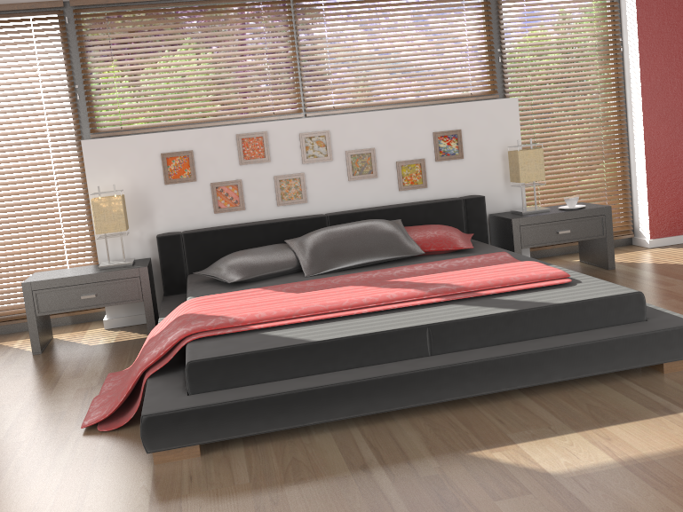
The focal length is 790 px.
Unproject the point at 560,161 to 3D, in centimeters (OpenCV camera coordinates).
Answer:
(163, -70, 580)

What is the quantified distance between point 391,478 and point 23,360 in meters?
2.79

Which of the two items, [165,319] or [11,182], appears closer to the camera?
[165,319]

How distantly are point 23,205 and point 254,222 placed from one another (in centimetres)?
151

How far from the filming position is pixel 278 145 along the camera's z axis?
5122 millimetres

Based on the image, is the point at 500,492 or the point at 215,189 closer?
the point at 500,492

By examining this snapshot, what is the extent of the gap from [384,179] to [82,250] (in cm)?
206

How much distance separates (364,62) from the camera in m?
5.44

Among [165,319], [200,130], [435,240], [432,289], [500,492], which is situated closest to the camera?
[500,492]

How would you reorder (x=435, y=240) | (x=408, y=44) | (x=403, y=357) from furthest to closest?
(x=408, y=44) > (x=435, y=240) > (x=403, y=357)

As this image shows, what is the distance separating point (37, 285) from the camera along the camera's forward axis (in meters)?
4.53

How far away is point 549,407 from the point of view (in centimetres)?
289

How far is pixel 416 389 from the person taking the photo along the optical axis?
9.47 ft

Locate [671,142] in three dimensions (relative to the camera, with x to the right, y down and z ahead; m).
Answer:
(2.44, -0.84, 5.76)

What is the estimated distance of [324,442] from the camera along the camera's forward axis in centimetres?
280

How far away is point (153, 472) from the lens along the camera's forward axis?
2.71m

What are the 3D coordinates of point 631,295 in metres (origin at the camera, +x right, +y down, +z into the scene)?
(1.18, 0.16, 3.19)

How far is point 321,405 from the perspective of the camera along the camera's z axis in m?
2.83

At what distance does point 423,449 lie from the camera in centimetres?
264

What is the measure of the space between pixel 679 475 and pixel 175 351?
1883 mm

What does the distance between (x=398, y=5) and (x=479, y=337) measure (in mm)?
3116

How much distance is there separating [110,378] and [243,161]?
5.85 feet
